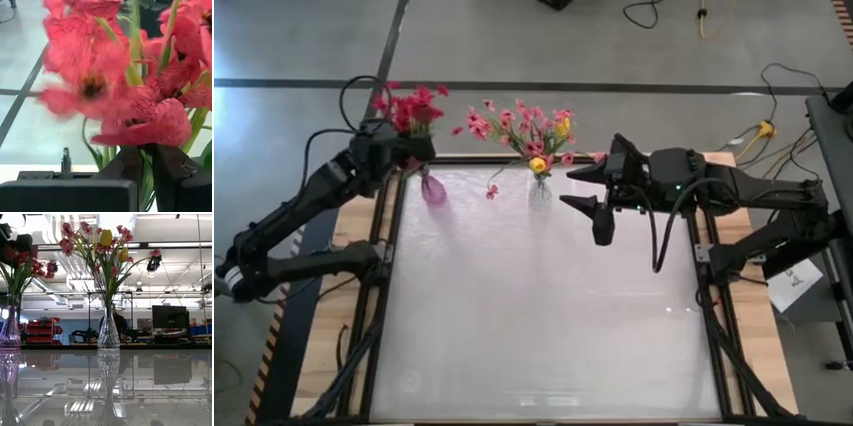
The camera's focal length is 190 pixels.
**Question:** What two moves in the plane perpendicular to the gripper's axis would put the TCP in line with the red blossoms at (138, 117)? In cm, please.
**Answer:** 0.5 cm to the left; 1.8 cm up

